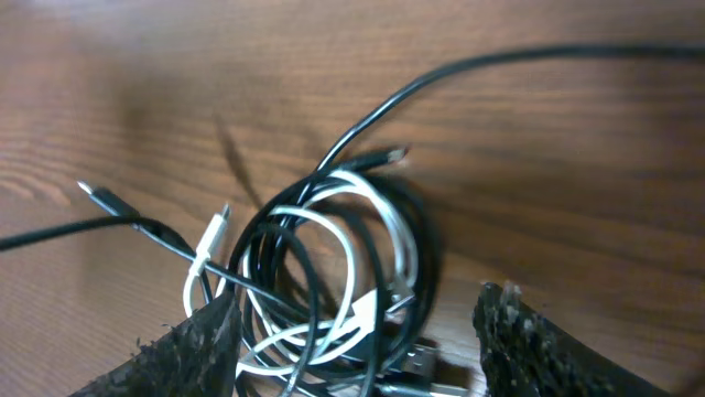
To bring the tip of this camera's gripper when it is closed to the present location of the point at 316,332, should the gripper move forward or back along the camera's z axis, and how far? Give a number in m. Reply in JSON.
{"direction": "forward", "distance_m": 0.071}

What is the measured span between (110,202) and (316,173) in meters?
0.182

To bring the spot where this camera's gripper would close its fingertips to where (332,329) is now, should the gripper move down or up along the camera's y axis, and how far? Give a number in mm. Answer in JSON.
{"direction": "down", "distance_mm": 26}

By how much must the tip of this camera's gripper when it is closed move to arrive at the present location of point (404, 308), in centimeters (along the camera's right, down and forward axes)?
(2.6, 1.6, 6.8)

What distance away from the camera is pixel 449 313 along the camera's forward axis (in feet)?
0.510

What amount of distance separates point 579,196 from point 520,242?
0.030 m

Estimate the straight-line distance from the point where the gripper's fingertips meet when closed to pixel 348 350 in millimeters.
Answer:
77

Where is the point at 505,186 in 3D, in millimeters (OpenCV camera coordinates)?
(69, -4, 158)

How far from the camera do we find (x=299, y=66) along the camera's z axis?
8.82 inches

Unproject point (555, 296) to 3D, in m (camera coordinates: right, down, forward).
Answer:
(0.082, 0.039, 0.141)

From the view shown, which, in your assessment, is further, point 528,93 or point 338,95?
point 338,95

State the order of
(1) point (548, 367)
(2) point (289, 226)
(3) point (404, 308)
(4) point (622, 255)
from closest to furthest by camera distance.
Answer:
1. (1) point (548, 367)
2. (4) point (622, 255)
3. (3) point (404, 308)
4. (2) point (289, 226)

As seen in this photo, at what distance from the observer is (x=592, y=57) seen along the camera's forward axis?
6.13 inches

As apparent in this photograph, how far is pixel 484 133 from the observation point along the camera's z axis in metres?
0.167

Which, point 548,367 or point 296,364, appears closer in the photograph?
point 548,367

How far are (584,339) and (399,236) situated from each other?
82 millimetres

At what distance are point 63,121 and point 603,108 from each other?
413mm

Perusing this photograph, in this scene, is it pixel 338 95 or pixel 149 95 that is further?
pixel 149 95

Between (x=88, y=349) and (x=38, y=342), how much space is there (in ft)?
0.201

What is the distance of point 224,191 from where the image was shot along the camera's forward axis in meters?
0.225

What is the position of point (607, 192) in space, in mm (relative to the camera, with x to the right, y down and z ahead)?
(104, -2, 142)

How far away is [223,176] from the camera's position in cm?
22.9

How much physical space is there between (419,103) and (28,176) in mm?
367

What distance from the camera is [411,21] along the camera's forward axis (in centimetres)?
19.8

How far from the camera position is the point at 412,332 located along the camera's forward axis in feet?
0.522

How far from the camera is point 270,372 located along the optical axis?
6.79 inches

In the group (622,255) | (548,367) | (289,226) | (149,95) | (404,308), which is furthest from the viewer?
(149,95)
